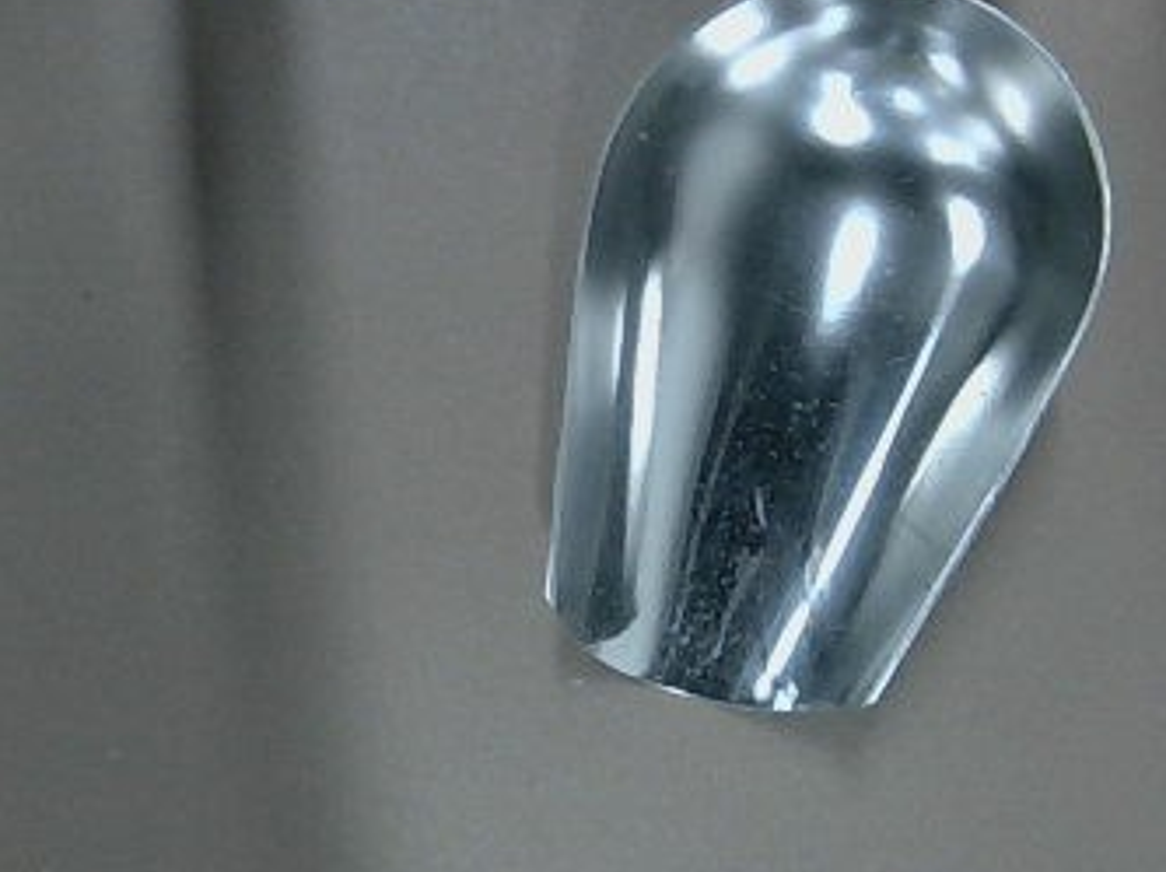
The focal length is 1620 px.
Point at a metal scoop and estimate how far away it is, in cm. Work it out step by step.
Location: (849, 225)
Edge pixels: (636, 98), (1107, 205)
Span in the image = sqrt((1107 - 636)^2 + (205 - 98)^2) = 483 px
Real span: about 9.1 cm
Distance from the camera = focal length * real span / span in the image = 1620 * 9.1 / 483 = 30.5 cm
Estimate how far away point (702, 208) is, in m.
0.31
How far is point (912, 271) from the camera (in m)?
0.31
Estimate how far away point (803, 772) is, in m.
0.34
